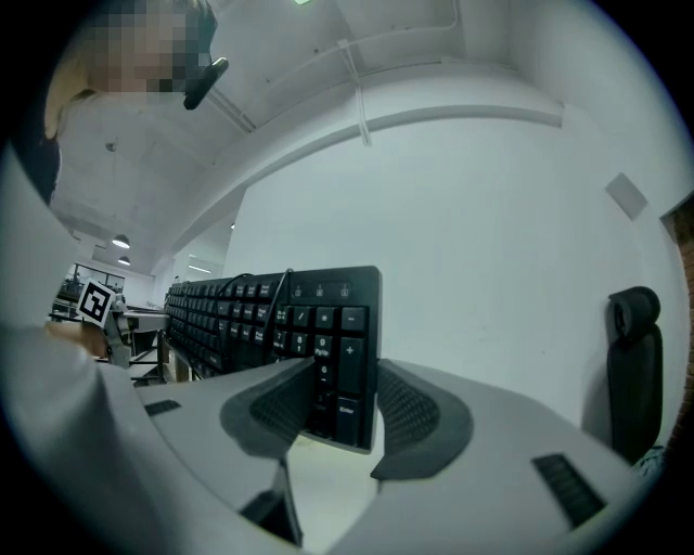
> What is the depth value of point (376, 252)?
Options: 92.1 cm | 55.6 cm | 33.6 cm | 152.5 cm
55.6 cm
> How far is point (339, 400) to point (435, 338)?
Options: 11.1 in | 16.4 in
16.4 in
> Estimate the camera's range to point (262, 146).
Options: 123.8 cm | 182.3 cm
123.8 cm
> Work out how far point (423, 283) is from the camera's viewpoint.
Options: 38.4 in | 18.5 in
18.5 in
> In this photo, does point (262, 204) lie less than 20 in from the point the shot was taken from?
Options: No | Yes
No
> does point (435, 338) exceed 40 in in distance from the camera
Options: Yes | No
No
